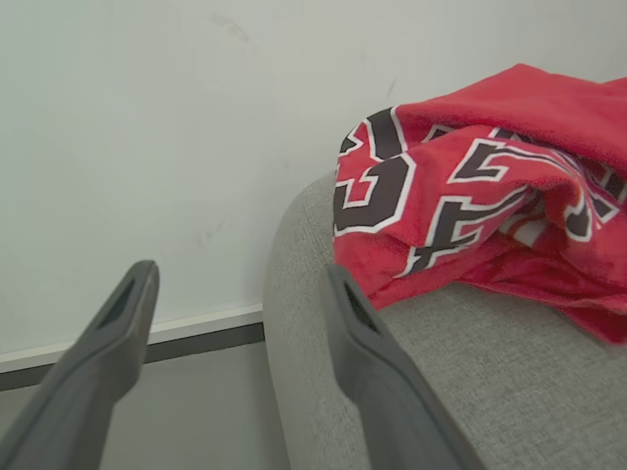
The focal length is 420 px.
what depth is the pale wall seen at <1, 123> at
Measure in m. Leave out the unit. -> 0.357
What distance is the spot at pixel <384, 355> from the camera at, in m? Leave out the unit. -> 0.082
How far does the spot at pixel <416, 171> lie from the point of view of this shot, in m? Leave out the unit. -> 0.176
how much further is the spot at pixel <34, 190> than the spot at pixel <554, 204> from the cam
Measure in m. Leave out the unit. -> 0.245
How far away does the spot at pixel <345, 116> sit from the point where this was shot, in m? Leave out the unit. -> 0.464
Which has the larger distance to the camera, the spot at pixel <363, 379> or the spot at pixel <154, 453>? -> spot at pixel <154, 453>
